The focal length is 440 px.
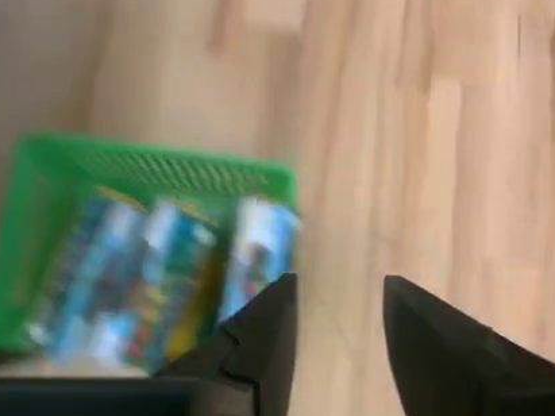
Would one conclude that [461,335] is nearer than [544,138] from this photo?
Yes

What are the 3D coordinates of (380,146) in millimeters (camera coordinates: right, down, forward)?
(72, -43, 301)

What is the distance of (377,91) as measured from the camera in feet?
1.006

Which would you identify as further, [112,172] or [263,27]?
[263,27]

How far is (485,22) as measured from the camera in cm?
31.3

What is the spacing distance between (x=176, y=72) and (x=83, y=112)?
0.224ft

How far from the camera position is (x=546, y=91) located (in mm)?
305

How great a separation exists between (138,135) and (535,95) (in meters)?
0.283

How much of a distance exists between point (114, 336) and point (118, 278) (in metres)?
0.023

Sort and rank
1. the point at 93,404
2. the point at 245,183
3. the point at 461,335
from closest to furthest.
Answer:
the point at 93,404, the point at 461,335, the point at 245,183

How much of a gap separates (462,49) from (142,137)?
235 mm

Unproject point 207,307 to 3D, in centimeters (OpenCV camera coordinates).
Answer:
(-3.2, 4.6, 20.4)

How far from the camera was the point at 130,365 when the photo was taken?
0.189 m

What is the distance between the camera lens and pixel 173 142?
30.3 centimetres

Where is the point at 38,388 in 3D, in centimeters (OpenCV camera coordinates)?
(-1.9, 1.4, 3.5)

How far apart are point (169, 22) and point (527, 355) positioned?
0.316m

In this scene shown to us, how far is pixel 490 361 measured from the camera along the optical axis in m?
0.061

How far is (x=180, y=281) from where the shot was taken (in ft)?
0.637

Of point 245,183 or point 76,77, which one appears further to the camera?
point 76,77

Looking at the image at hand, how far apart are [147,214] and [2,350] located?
0.396 feet

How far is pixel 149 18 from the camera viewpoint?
31.6cm

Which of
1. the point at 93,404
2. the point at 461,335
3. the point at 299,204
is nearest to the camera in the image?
the point at 93,404

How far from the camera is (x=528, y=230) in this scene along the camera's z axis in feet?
0.956
